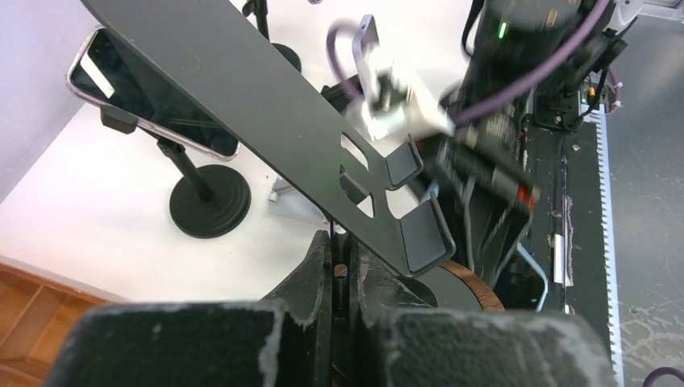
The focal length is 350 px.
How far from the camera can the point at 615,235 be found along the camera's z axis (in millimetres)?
477

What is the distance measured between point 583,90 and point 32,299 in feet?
2.762

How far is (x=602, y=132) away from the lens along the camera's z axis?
0.559m

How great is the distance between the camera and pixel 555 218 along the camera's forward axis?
490 millimetres

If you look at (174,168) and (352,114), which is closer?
(352,114)

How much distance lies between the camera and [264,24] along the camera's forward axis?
0.527 metres

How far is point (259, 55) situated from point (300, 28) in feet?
2.114

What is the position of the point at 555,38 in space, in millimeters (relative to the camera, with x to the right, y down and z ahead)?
(131, -99, 217)

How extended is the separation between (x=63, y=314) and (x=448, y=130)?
0.494 meters

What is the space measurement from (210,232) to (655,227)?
61.6 centimetres

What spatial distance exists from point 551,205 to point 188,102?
0.489 meters

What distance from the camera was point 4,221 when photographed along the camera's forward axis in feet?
1.582

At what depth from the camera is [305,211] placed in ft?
1.613

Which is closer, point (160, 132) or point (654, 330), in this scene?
point (160, 132)

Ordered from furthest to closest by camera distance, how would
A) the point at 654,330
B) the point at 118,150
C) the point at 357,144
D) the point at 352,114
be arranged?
the point at 118,150 > the point at 654,330 > the point at 352,114 > the point at 357,144

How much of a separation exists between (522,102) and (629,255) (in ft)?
1.128

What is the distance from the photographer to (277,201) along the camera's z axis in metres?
0.487

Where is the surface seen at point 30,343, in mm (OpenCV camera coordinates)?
(-367, 173, 400)

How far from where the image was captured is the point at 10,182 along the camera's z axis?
50.5cm

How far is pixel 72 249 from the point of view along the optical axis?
465 mm

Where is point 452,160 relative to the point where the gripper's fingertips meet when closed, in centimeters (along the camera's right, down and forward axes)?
(7.3, -4.2, 8.8)

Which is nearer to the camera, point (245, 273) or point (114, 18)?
point (114, 18)

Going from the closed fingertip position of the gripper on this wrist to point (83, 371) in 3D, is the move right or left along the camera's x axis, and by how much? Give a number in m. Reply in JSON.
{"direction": "left", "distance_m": 0.021}

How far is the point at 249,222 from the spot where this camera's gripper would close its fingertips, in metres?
0.363

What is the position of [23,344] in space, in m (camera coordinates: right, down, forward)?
(-0.367, 0.170, 0.393)

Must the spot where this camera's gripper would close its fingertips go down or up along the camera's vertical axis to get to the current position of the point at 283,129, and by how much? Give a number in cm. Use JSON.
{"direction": "up", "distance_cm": 3.4}

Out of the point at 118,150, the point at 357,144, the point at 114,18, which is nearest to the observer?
the point at 114,18
